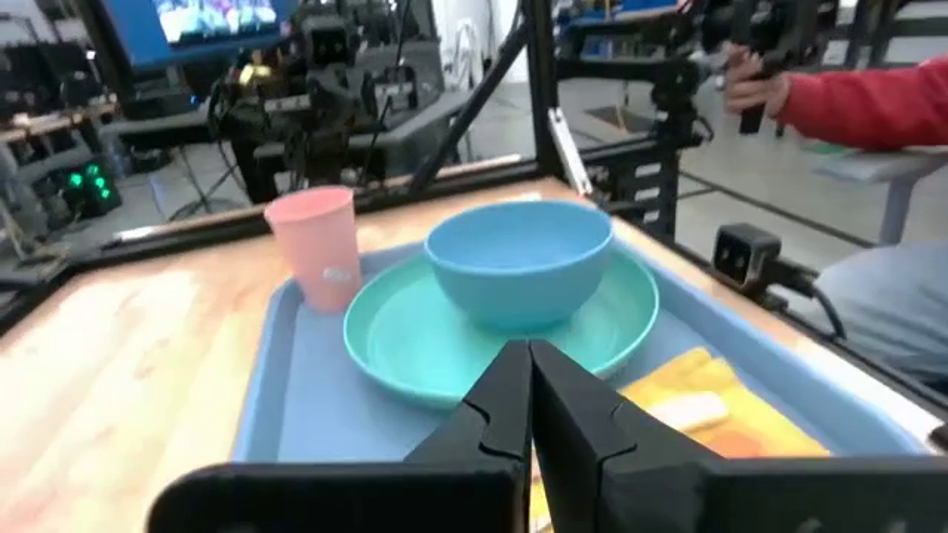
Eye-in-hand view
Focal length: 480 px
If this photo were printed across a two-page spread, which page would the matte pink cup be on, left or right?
left
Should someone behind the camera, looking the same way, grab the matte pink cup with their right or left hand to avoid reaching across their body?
left
